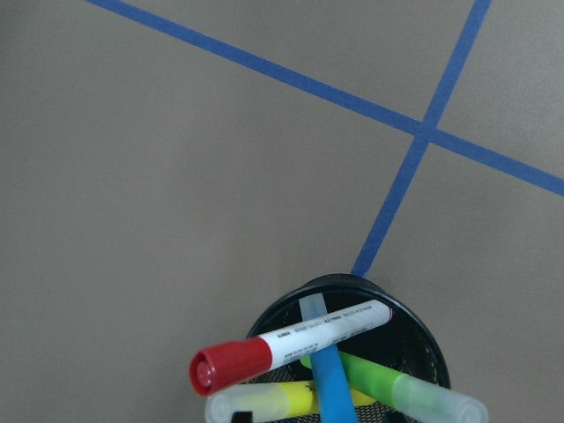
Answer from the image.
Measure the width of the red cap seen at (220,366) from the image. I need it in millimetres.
14 mm.

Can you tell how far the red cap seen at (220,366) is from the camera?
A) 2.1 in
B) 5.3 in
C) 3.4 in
B)

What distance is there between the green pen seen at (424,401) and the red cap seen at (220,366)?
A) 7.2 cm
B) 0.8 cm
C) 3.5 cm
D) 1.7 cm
A)

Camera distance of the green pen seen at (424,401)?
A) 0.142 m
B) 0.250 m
A)

